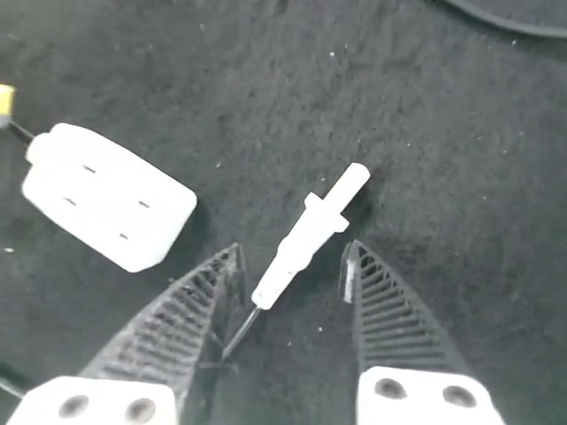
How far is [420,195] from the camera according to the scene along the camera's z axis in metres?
0.132

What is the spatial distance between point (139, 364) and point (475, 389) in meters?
0.066

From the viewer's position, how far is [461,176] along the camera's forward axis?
0.130 m

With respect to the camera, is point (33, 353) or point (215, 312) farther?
point (33, 353)

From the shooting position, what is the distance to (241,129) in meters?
0.139

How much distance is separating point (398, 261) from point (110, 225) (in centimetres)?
9.2

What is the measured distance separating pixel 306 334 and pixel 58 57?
132mm

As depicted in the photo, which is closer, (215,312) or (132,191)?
(215,312)

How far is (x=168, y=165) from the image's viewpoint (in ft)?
0.467

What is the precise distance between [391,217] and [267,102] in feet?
0.187

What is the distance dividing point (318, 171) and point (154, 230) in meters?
0.056

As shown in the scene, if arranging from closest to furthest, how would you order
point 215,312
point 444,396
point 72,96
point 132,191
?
point 444,396 < point 215,312 < point 132,191 < point 72,96

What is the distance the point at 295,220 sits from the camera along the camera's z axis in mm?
137

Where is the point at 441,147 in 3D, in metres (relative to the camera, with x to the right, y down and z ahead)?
(0.053, -0.019, 0.131)

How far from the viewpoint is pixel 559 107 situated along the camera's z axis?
126 mm

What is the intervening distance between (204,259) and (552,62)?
13.0 cm

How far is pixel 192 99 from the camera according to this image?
0.141 m

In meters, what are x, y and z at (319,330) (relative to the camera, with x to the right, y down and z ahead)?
(0.014, 0.042, 0.136)

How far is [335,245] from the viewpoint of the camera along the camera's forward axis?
0.135 metres

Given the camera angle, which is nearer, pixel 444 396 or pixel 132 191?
pixel 444 396

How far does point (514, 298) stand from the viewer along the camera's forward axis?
0.128 meters

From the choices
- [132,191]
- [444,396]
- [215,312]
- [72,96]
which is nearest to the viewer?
[444,396]

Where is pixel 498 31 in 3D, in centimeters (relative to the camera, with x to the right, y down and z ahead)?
(7.0, -5.6, 12.9)
